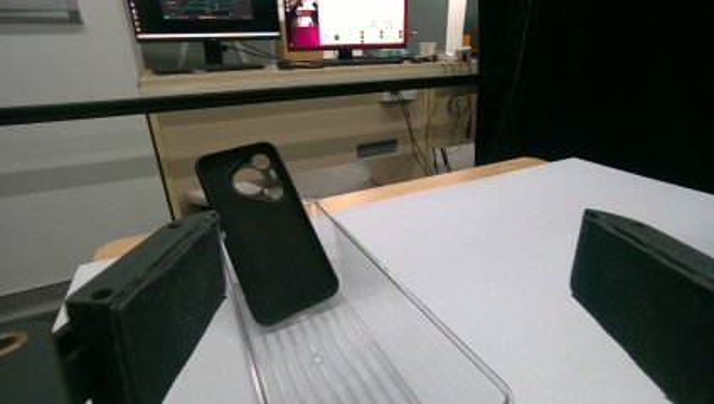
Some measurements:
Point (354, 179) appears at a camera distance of 7.8 feet.
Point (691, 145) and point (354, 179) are 5.5 feet apart.
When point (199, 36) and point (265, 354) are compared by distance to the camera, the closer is point (265, 354).
